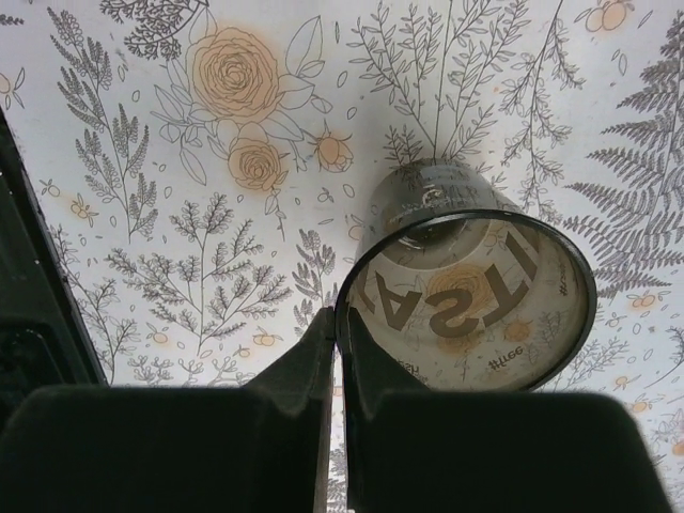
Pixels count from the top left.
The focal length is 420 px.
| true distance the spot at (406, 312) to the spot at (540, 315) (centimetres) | 6.0 |
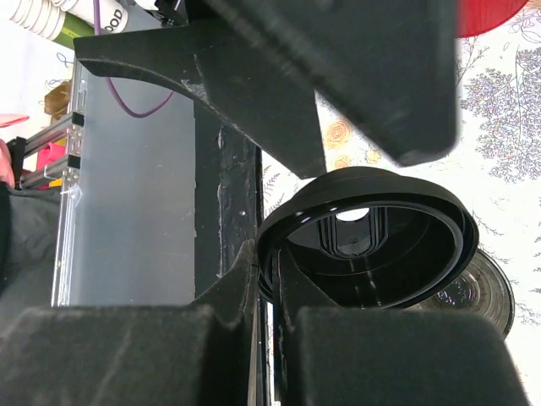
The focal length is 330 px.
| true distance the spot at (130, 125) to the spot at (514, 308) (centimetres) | 68.4 |
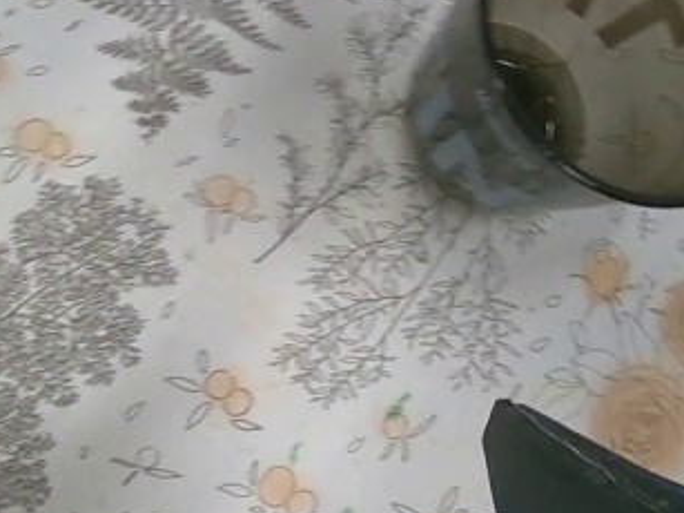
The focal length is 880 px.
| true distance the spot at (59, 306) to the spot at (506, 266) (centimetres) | 14.7 |
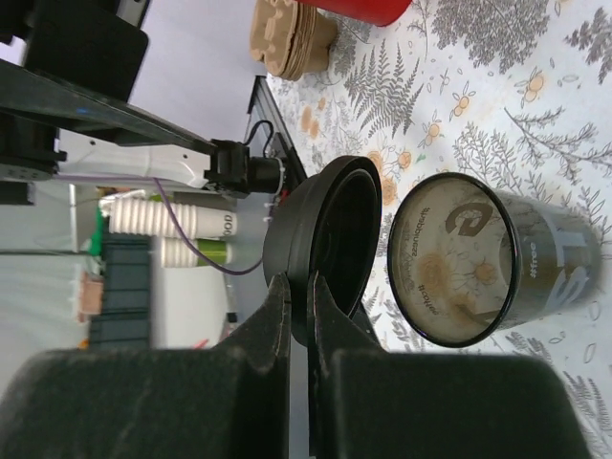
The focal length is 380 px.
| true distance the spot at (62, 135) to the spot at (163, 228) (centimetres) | 47.9 |
